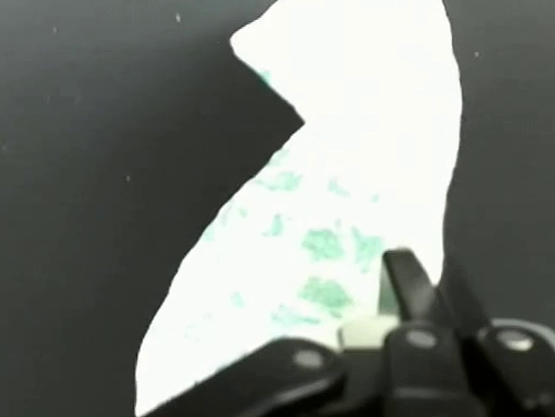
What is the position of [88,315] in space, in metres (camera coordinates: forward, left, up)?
(0.376, 0.088, -0.050)

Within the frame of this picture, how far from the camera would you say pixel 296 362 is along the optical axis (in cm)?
11.9

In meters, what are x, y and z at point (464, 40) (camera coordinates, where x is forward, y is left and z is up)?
(0.366, -0.084, 0.075)

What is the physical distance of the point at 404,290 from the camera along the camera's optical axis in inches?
5.88

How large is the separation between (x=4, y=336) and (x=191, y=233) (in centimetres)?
9.8

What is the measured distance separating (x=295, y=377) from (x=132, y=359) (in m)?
0.29

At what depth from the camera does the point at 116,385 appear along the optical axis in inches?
15.39

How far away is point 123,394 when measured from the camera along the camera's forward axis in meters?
0.39

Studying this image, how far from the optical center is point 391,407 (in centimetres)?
10.3

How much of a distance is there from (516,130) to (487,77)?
3.1 cm

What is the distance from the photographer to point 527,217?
1.316 ft

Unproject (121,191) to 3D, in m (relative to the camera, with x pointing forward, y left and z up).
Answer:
(0.360, 0.069, 0.008)

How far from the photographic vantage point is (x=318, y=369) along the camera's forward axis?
118 mm

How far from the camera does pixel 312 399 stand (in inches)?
4.53

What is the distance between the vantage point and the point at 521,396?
111 millimetres

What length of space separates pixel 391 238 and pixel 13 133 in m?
0.22
